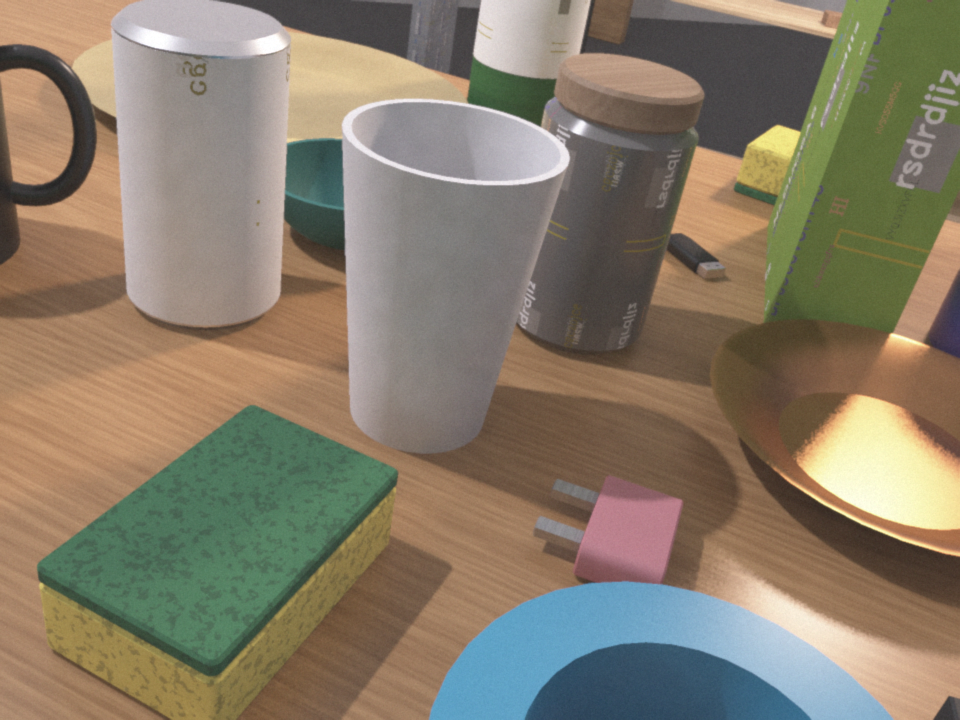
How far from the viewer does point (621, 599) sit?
23.7 cm

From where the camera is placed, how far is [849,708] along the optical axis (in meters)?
0.219

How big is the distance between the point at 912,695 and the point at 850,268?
0.707ft

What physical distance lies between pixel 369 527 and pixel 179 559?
0.059 meters

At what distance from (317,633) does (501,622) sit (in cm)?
7.4

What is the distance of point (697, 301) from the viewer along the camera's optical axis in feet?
1.611

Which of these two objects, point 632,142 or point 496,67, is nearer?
point 632,142

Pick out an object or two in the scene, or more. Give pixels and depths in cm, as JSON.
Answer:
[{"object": "cup", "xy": [438, 260], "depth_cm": 29.6}, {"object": "sponge", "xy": [218, 565], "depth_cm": 24.6}]

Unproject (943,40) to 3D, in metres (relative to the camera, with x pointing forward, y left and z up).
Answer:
(0.383, -0.191, 0.132)

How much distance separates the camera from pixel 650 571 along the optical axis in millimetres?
296

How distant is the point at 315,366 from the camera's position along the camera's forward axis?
38.7 centimetres

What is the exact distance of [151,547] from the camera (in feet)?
0.814

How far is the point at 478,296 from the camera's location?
1.010 ft

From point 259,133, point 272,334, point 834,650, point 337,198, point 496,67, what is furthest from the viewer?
point 496,67

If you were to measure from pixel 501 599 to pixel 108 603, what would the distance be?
119 millimetres

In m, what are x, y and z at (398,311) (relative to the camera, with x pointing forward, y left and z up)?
(0.312, 0.027, 0.016)

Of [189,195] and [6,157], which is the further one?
[6,157]

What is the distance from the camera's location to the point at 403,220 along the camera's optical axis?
0.290m
